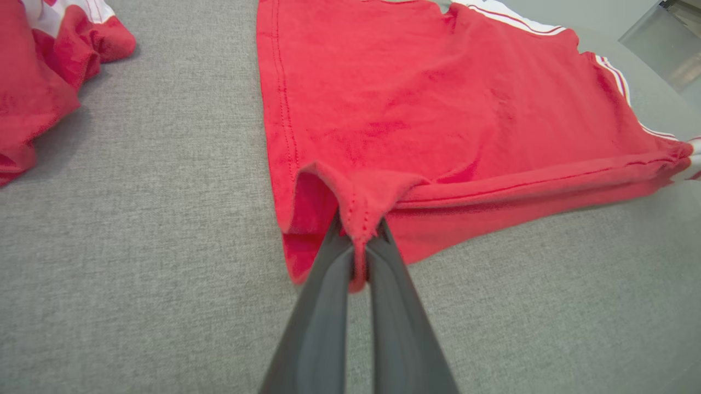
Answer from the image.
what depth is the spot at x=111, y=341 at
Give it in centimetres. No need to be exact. roughly 11 centimetres
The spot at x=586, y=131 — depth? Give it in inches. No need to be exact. roughly 10 inches
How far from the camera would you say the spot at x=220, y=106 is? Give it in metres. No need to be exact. roughly 0.17 metres
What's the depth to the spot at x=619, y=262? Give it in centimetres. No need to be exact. roughly 19 centimetres
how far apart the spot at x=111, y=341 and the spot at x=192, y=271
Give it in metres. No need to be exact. roughly 0.04 metres
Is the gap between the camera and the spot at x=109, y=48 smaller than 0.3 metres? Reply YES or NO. YES
